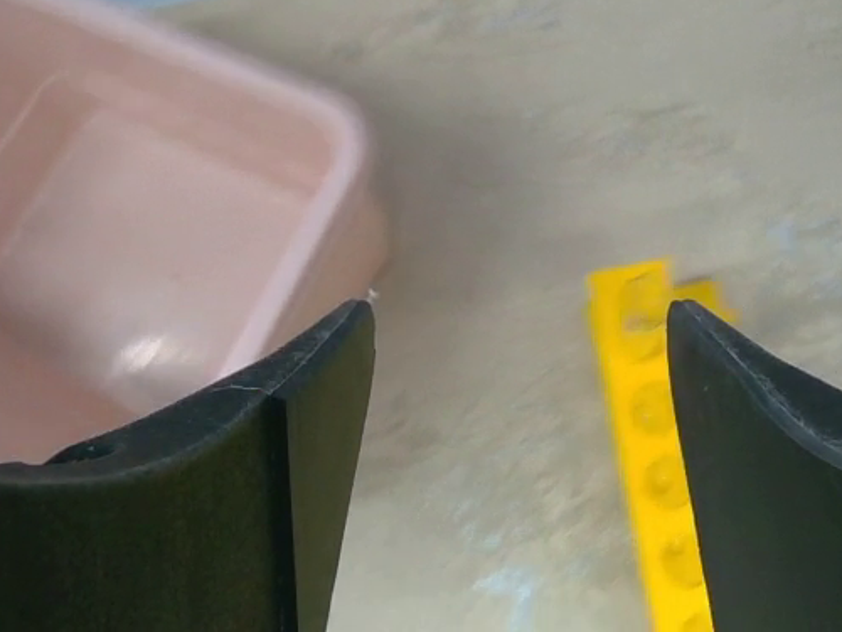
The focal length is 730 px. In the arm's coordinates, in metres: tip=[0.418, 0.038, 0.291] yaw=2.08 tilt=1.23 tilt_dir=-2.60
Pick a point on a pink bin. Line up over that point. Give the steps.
Pink bin: pixel (90, 211)
Going straight down, the gripper lands at: (577, 428)
Gap right in the image ≈ -0.315 m
Gap up in the image ≈ 0.139 m
Image right, in the arm's axes = (cos(yaw), sin(yaw)) = (cos(2.08), sin(2.08)) = (-0.487, 0.873)
Image up, in the arm's axes = (-sin(yaw), cos(yaw)) = (-0.873, -0.487)
Move = gap right · image right + gap up · image up = -0.315 · (-0.487, 0.873) + 0.139 · (-0.873, -0.487) = (0.032, -0.343) m
Target = tip + move = (0.418, 0.038) + (0.032, -0.343) = (0.450, -0.305) m
Distance to move = √(0.032² + (-0.343)²) = 0.344 m
Lined up to begin with (within 0.02 m)? 0.344 ≥ 0.02, so no
